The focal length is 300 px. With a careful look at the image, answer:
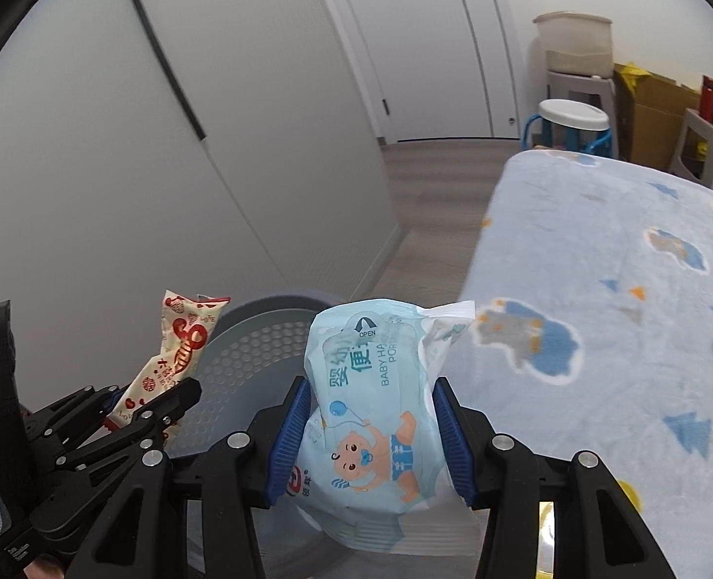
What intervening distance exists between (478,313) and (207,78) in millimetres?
556

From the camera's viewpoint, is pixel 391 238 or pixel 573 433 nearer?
pixel 573 433

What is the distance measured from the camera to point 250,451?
0.070 meters

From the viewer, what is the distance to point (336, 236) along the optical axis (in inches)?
30.43

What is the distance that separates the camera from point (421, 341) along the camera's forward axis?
0.106 meters

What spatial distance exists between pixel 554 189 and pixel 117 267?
60.0cm

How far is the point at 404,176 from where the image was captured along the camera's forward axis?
142.7cm

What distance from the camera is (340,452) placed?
85mm

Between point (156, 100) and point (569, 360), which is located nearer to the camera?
point (569, 360)

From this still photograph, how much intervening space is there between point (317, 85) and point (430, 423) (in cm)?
75.5

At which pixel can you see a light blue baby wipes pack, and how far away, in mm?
(371, 421), 89 mm

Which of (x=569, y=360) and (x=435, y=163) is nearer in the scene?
(x=569, y=360)

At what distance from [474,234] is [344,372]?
3.243ft

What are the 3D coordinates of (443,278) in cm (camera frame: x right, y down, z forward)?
(26.1, -3.5, 87.8)

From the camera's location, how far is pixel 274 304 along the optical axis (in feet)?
0.979

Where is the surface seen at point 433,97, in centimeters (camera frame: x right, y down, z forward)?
(42.7, -111.8, 144.9)

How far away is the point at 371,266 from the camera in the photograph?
93.1cm

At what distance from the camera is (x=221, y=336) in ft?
1.009
